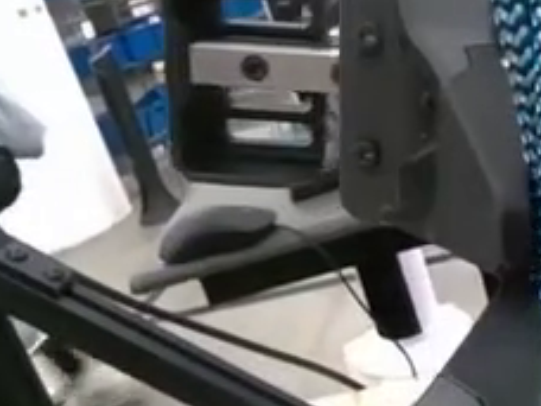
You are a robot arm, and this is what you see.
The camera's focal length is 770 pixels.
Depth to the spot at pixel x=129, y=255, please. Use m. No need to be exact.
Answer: 3.61 metres
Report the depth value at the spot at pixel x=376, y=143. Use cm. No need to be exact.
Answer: 15 centimetres
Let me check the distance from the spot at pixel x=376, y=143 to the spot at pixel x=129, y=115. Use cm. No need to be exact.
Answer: 392 centimetres
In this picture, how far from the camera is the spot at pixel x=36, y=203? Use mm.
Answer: 3957 millimetres
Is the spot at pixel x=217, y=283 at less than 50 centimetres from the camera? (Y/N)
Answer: N
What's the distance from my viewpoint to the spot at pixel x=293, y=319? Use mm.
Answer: 2551 millimetres
